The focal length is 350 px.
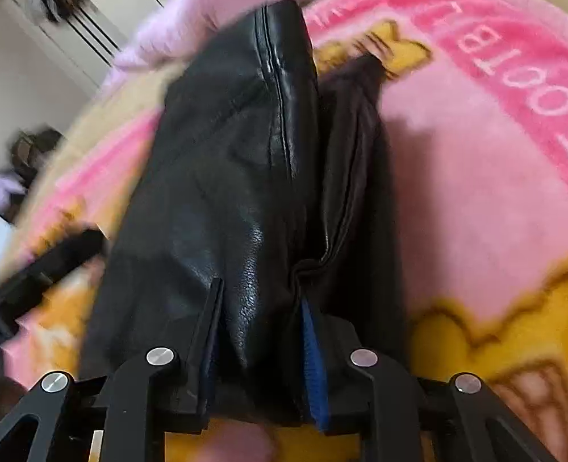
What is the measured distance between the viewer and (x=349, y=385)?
0.077 meters

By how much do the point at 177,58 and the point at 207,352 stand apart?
3.516 feet

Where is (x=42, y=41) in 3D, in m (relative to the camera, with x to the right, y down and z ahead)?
(-2.389, -1.842, 2.461)

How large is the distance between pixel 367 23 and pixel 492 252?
0.361 m

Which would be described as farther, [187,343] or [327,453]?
[327,453]

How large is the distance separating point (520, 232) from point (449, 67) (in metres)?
0.179

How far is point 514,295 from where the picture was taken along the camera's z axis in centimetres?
14.9

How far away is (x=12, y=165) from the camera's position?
1.935 m

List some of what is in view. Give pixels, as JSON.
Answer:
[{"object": "garment", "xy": [242, 172]}]

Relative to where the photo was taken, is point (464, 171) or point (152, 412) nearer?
point (152, 412)

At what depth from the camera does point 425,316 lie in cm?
17.7

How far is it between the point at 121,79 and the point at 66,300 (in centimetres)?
136.6

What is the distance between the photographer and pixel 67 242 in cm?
22.5

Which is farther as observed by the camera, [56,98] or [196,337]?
[56,98]

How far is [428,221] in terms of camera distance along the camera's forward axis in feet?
0.677

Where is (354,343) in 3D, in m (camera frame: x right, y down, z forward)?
(0.020, 0.032, 0.093)

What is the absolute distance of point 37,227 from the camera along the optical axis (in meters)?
0.748

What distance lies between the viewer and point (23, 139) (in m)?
1.940
